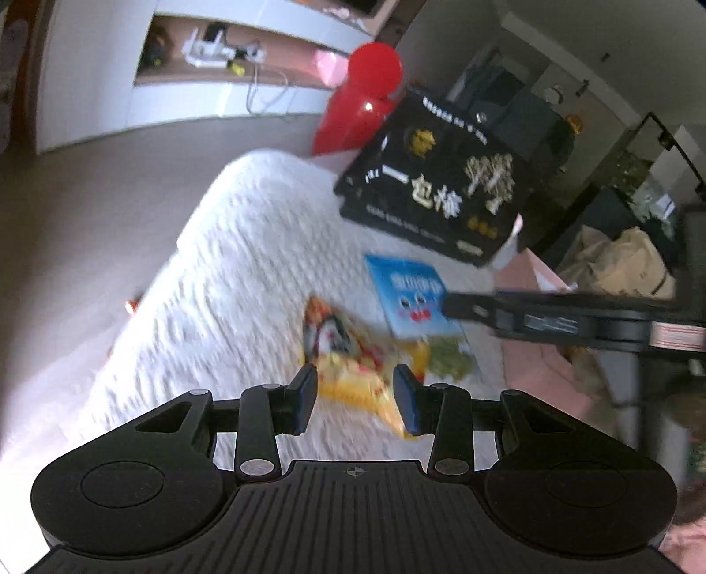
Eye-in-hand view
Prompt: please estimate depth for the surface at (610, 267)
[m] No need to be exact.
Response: Maybe 1.39 meters.

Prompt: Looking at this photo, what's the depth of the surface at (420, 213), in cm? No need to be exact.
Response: 36 centimeters.

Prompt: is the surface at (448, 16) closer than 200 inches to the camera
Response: yes

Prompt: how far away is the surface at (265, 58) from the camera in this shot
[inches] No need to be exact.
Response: Close to 68 inches.

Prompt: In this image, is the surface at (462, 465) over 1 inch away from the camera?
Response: yes

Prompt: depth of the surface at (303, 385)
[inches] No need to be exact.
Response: Close to 4 inches.

